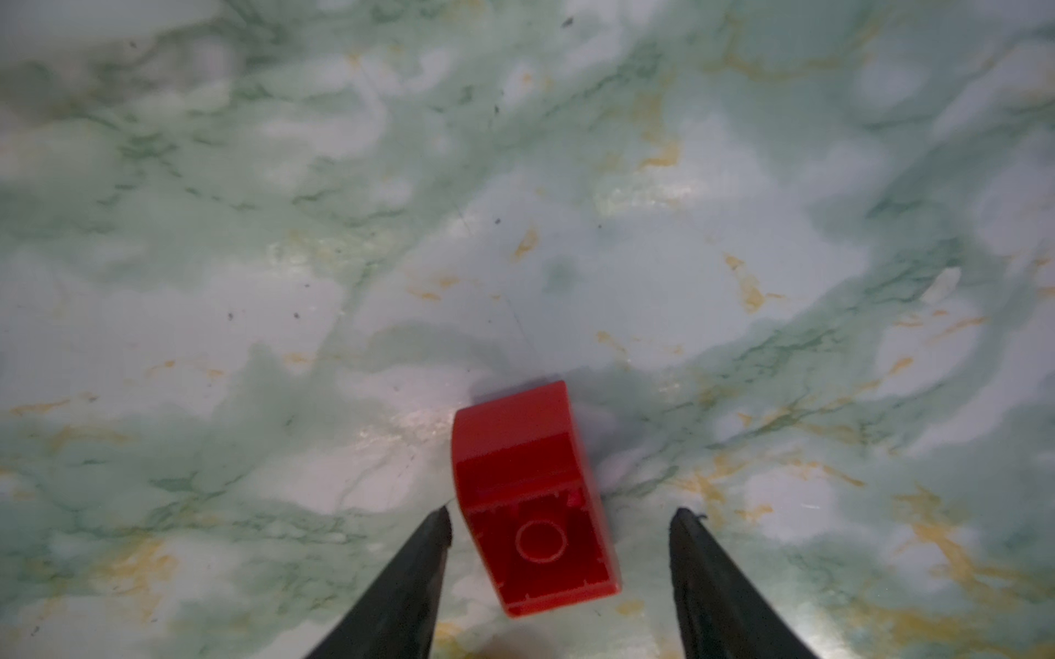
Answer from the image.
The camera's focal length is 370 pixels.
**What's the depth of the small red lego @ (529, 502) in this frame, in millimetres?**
roughly 93 mm

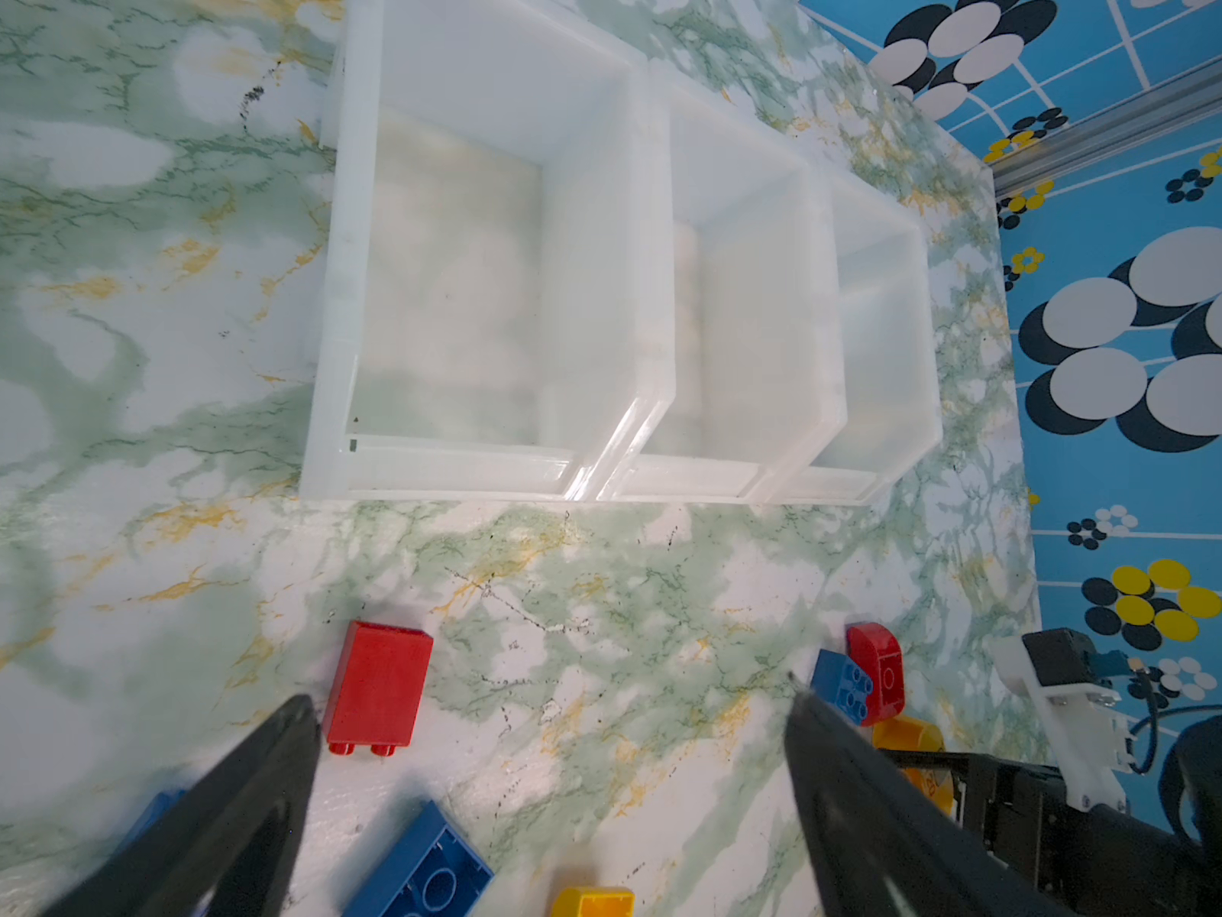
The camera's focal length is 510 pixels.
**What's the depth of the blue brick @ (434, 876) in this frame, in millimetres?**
roughly 199 mm

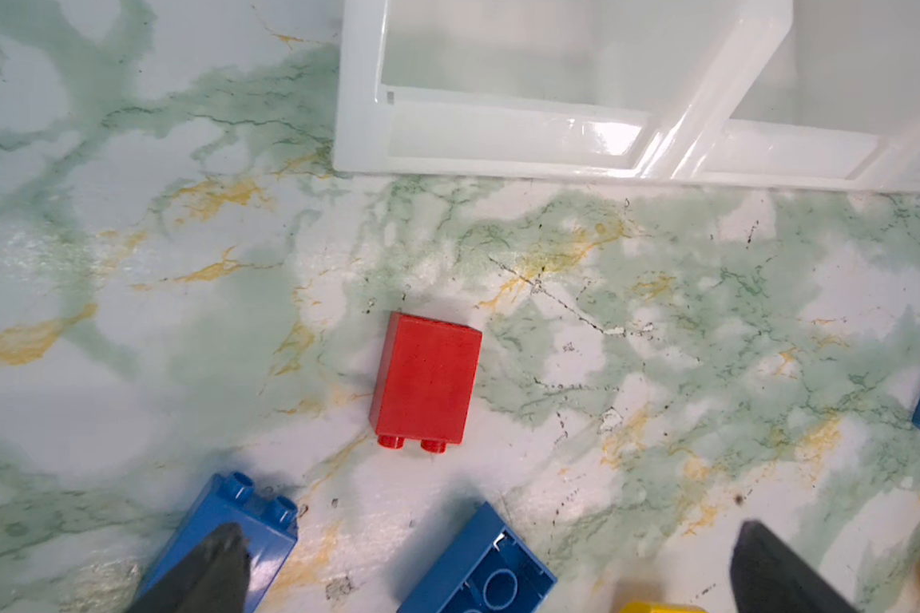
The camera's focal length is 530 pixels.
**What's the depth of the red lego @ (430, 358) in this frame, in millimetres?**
roughly 188 mm

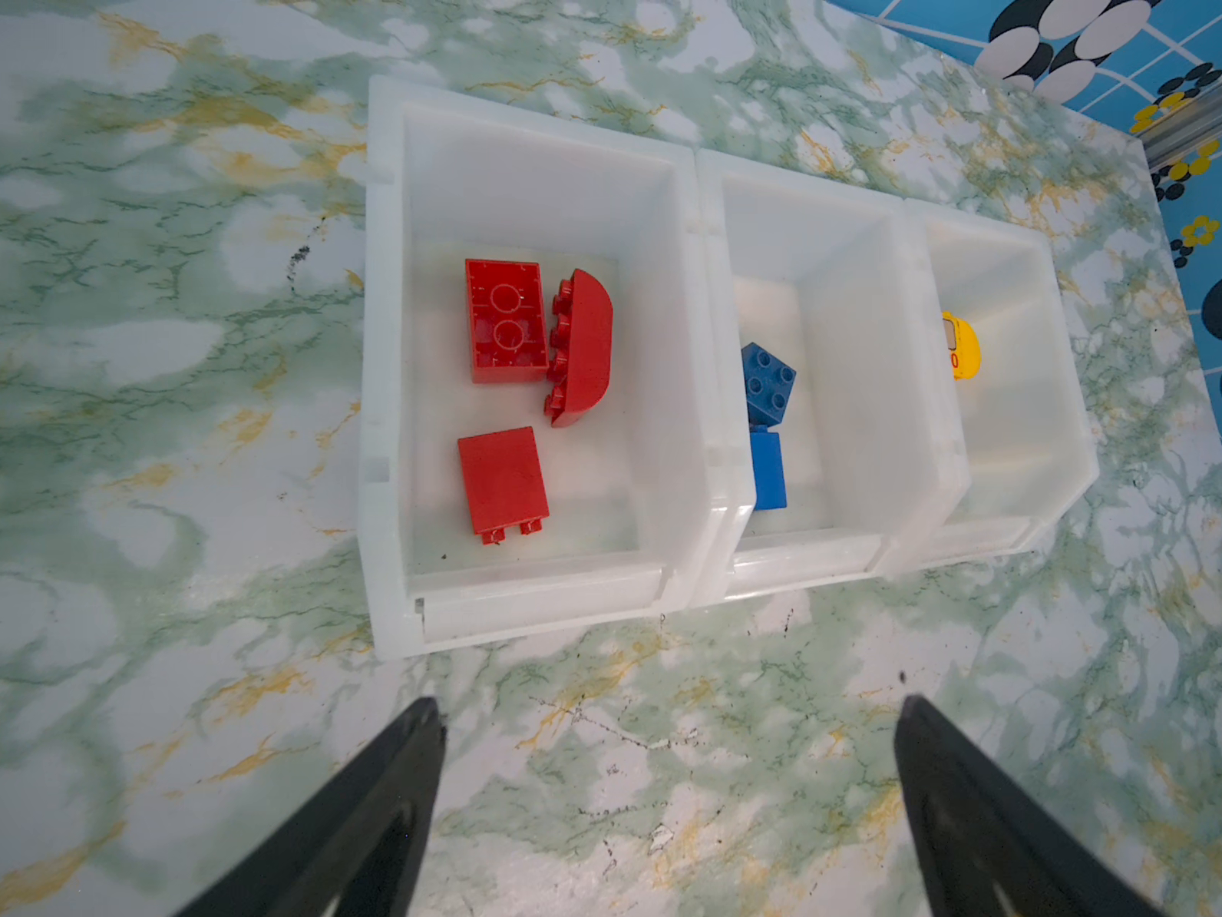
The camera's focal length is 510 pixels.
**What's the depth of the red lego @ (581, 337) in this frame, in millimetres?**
roughly 230 mm

